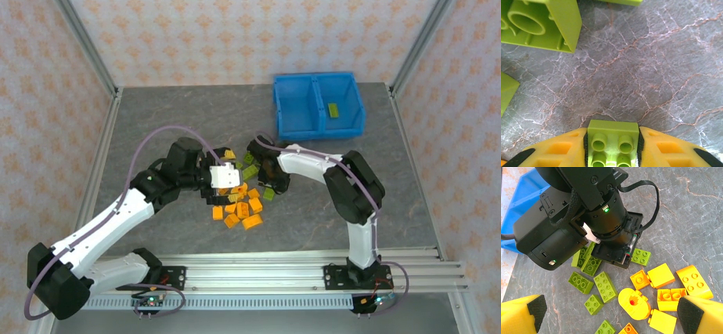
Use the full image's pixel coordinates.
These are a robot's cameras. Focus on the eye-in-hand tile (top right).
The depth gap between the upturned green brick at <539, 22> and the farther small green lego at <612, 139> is 3 cm.
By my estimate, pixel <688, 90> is 8 cm from the camera.
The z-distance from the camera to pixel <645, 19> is 7 cm.
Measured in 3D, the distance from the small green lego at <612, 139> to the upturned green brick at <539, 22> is 7 cm.
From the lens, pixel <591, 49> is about 8 cm away.
